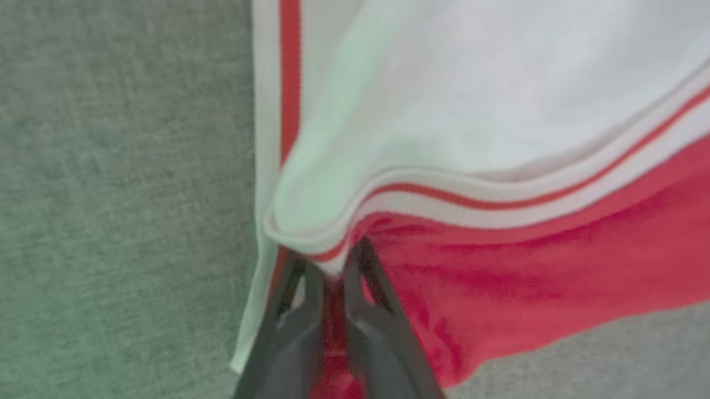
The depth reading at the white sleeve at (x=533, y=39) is 9.2 cm.
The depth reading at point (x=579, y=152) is 10.7 cm.
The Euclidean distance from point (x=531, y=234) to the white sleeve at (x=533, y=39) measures 4.6 cm.
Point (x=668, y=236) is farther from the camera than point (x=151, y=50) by 5.3 cm.
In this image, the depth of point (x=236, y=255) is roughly 9.9 cm.
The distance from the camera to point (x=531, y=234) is 11.2 cm.
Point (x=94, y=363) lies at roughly 10.1 cm from the camera.
